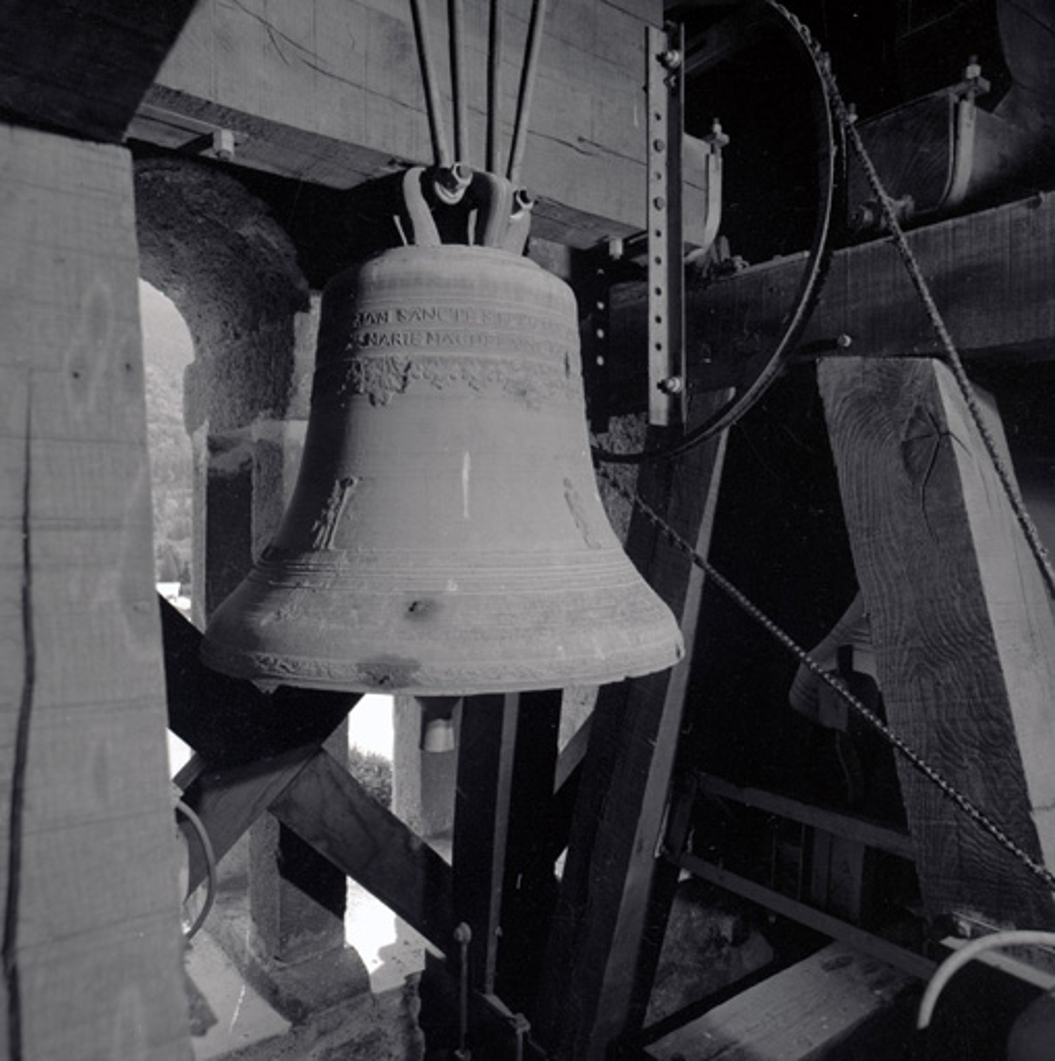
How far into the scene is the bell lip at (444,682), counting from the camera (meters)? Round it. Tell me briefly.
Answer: 2.1 m, roughly.
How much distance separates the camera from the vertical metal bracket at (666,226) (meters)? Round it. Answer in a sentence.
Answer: I'd estimate 2.9 m.
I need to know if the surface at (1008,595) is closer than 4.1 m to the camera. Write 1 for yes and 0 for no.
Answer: 1
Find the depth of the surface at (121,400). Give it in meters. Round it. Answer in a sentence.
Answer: It's about 1.8 m away.
